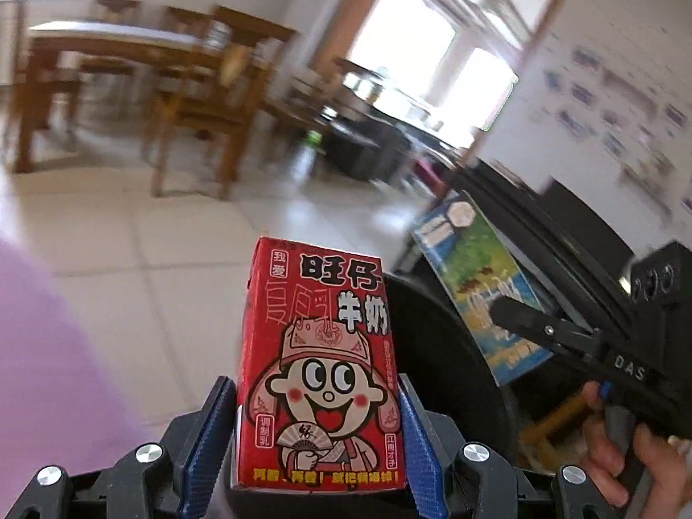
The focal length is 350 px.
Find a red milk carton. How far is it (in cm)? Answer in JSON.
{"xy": [320, 417], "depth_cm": 10.3}
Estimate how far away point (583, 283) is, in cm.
123.6
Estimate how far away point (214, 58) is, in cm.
131.6
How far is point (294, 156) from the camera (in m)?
2.85
